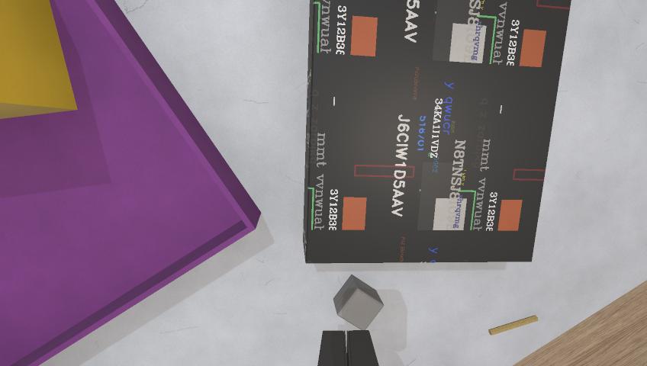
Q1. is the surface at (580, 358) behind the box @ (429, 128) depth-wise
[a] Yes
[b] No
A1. a

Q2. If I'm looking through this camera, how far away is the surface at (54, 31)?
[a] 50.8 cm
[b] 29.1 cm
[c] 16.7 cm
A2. c

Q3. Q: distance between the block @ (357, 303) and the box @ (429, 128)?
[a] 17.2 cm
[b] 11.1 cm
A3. b

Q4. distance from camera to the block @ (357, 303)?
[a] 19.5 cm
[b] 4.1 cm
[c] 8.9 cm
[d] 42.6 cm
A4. a

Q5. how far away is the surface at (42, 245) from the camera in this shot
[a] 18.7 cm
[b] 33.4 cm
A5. a

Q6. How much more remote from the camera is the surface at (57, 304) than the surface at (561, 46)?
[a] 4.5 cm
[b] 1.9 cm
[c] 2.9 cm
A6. c

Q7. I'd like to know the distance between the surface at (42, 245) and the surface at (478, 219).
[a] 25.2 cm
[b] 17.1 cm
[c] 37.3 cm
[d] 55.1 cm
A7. a

